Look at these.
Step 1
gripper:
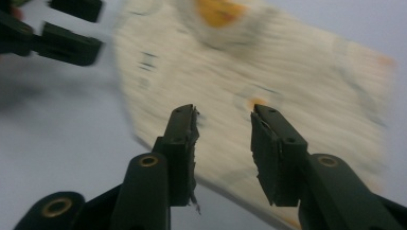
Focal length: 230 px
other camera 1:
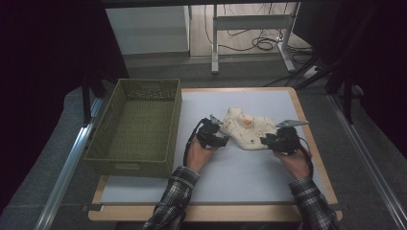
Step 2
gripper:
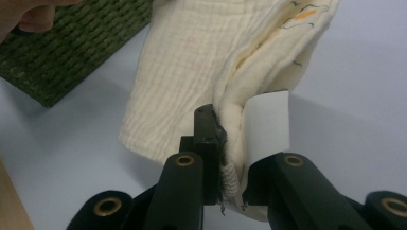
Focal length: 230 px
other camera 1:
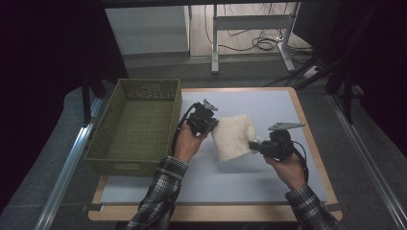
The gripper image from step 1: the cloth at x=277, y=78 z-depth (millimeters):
180
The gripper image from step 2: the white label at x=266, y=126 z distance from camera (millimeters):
79
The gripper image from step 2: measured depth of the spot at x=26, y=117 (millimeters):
308
